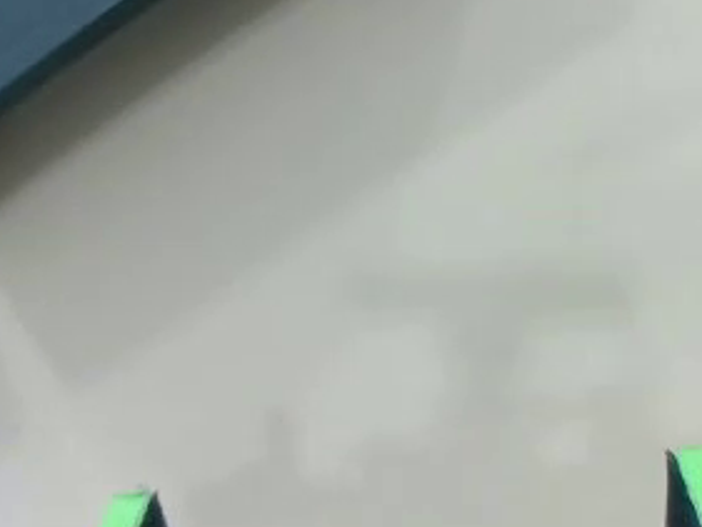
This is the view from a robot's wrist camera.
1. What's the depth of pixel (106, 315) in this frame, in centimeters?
28.4
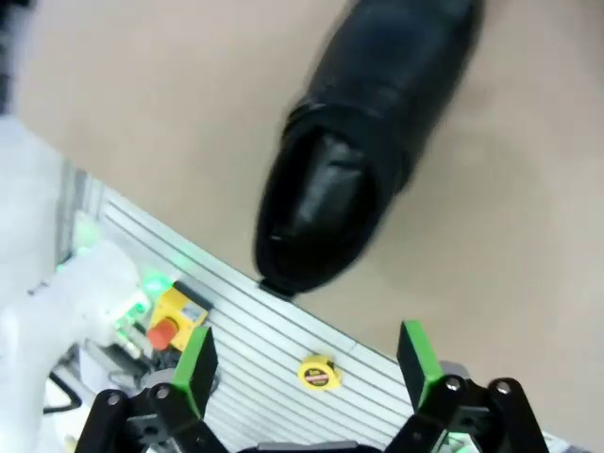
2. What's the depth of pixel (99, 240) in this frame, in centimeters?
54.0
